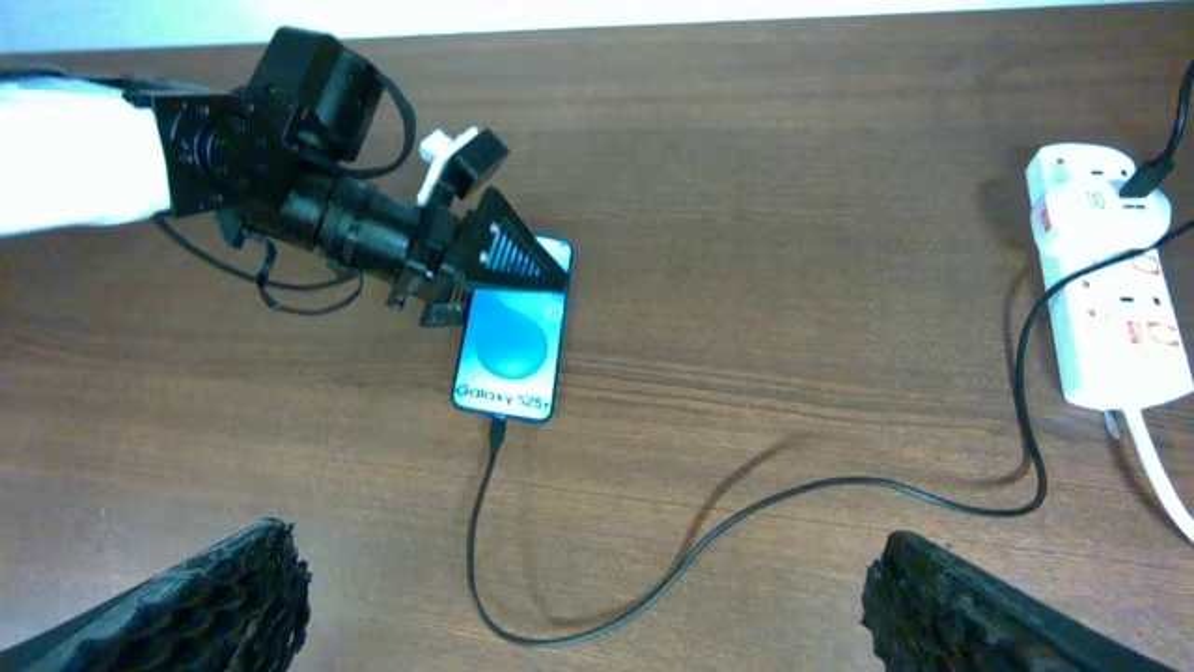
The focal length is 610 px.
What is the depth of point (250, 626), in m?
0.08
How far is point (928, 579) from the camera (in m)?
0.08
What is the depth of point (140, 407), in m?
0.52
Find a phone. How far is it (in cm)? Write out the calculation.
Pixel: (508, 366)
Edges: (462, 343), (558, 356)
Span in pixels = sqrt((558 - 462)^2 + (356 - 343)^2) = 97 px
Actual span ≈ 7.8 cm
Depth = focal length * actual span / span in pixels = 610 * 7.8 / 97 = 49.1 cm
